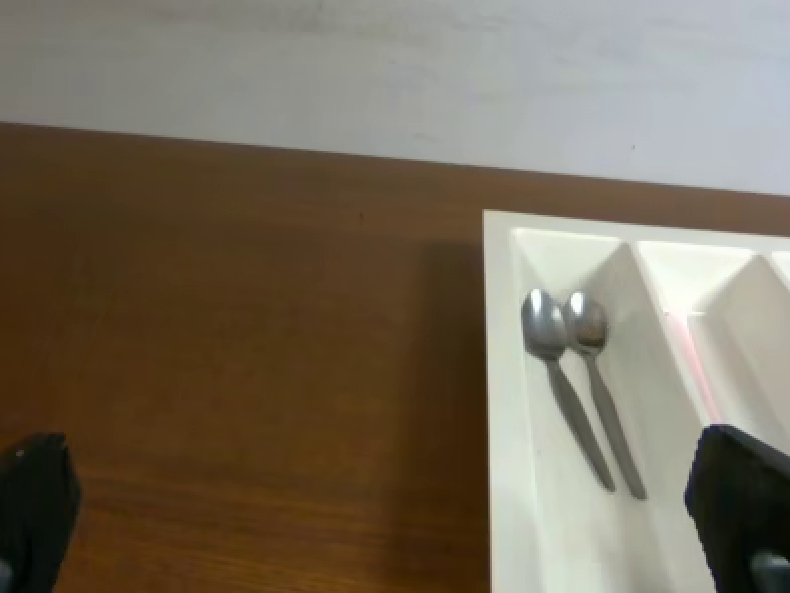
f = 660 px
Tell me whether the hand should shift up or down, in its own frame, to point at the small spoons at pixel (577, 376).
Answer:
Down
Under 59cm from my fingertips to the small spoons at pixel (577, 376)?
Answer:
Yes
